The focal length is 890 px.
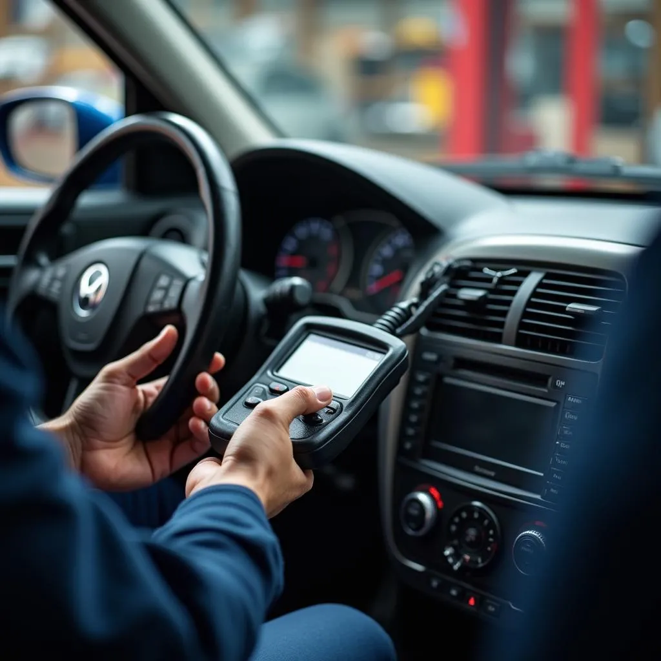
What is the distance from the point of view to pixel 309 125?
3090mm

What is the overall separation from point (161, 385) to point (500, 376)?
471mm

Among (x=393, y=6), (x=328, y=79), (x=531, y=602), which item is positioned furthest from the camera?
(x=328, y=79)

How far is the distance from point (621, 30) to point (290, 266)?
2301mm

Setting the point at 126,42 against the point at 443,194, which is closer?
the point at 443,194

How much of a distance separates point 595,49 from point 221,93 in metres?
2.23

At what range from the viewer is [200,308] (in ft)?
3.71

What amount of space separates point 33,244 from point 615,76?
2.84m

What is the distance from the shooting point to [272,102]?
3.56 m

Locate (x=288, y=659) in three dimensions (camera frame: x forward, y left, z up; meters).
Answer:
(1.00, 0.05, -0.37)

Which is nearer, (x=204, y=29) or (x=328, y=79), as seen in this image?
(x=204, y=29)

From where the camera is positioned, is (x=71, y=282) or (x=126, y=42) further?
(x=126, y=42)

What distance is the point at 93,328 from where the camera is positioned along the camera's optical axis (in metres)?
1.37

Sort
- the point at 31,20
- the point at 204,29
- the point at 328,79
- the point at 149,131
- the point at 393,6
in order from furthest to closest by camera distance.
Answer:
the point at 328,79, the point at 393,6, the point at 31,20, the point at 204,29, the point at 149,131

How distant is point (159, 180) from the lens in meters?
2.11

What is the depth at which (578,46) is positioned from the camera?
362cm

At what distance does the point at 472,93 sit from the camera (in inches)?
146

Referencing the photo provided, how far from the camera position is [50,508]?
54 cm

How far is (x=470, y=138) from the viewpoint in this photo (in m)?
3.66

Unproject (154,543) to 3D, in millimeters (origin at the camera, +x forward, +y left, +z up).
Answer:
(655, 130, -157)

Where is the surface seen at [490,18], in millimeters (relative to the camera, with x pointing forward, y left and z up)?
(3602, -650, 1265)

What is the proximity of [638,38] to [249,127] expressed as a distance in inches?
80.5

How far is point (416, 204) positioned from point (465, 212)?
0.30ft
